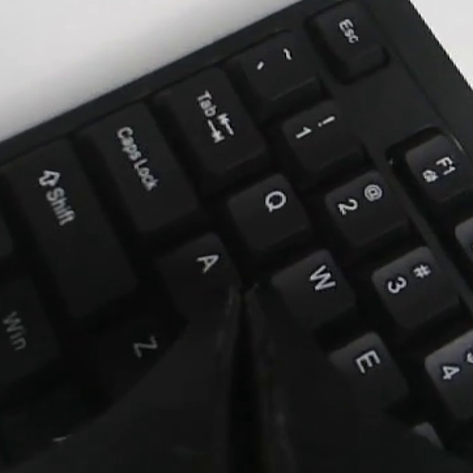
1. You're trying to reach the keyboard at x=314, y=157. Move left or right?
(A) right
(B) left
A
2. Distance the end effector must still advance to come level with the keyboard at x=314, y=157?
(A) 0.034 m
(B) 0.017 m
A
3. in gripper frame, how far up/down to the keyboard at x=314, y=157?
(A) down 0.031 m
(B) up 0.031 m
B
